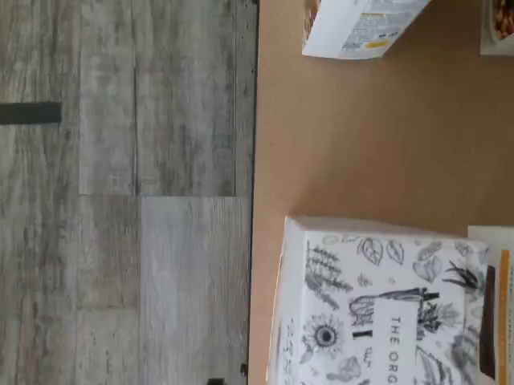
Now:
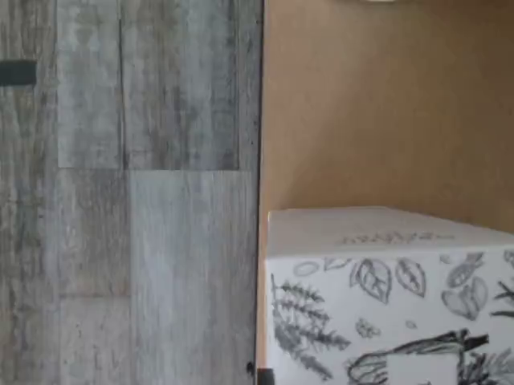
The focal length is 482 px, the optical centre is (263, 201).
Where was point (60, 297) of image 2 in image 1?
[78, 308]
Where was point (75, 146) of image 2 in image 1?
[94, 175]
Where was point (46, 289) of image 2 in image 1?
[65, 301]
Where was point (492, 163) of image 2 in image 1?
[447, 191]
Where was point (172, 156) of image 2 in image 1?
[178, 185]
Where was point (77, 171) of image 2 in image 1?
[95, 197]
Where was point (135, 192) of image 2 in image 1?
[145, 216]
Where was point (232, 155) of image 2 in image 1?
[230, 183]
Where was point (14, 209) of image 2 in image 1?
[39, 231]
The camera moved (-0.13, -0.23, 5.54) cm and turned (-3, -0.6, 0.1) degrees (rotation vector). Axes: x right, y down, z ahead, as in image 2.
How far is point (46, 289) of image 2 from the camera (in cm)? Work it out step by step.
In image 1: (65, 301)
Lens distortion: small
Corrected for the turn = (65, 301) rotated by (3, 0.6, -0.1) degrees = (73, 275)
Shift in x = 73 − 46 = 27 px
Pixels from centre = 73 − 263 = -190 px
Depth = (focal length × move right − pixels from centre × move ahead) / shift = (482 × (-0.13) − (-190) × 5.54) / 27 = (-62.66 − (-1052.6)) / 27 = 989.94 / 27 = 36.7 cm
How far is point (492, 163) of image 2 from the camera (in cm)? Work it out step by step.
In image 1: (447, 191)
Lens distortion: small
Corrected for the turn = (447, 191) rotated by (3, 0.6, -0.1) degrees = (453, 165)
Shift in x = 453 − 492 = -39 px
Pixels from centre = 453 − 263 = 190 px
Depth = (focal length × move right − pixels from centre × move ahead) / shift = (482 × (-0.13) − 190 × 5.54) / (-39) = (-62.66 − 1052.6) / (-39) = -1115.26 / (-39) = 28.6 cm
